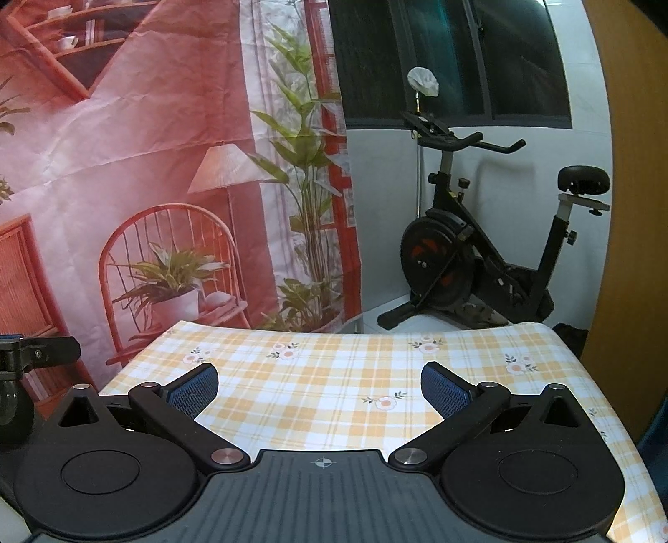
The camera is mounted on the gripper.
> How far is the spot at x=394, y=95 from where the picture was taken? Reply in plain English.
The picture puts the spot at x=394, y=95 at a depth of 1.57 metres.
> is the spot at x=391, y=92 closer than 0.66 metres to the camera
no
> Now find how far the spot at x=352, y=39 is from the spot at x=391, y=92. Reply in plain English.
The Euclidean distance from the spot at x=391, y=92 to the spot at x=352, y=39 measures 0.41 metres.
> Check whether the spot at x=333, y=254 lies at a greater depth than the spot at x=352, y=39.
no
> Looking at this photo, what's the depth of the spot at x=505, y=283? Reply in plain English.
The spot at x=505, y=283 has a depth from the camera of 0.96 metres.
